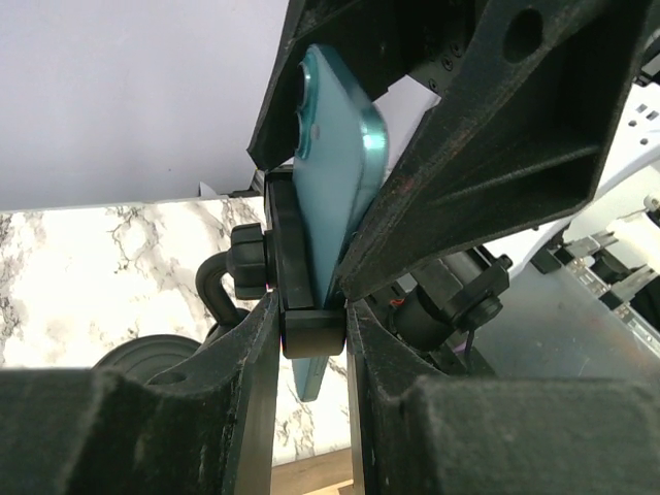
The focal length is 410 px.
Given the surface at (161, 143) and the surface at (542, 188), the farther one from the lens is the surface at (161, 143).
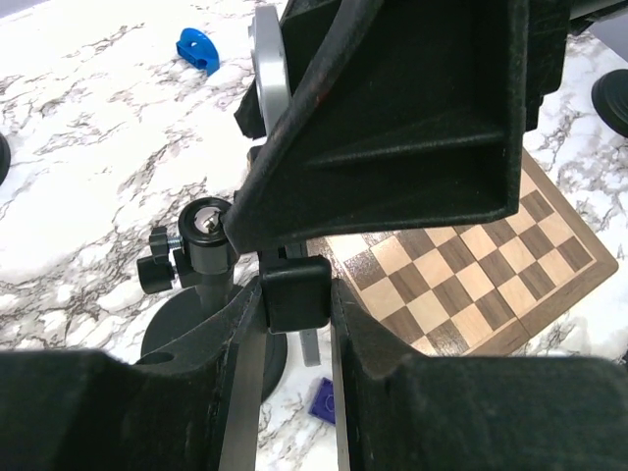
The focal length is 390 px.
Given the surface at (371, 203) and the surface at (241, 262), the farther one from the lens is the surface at (241, 262).
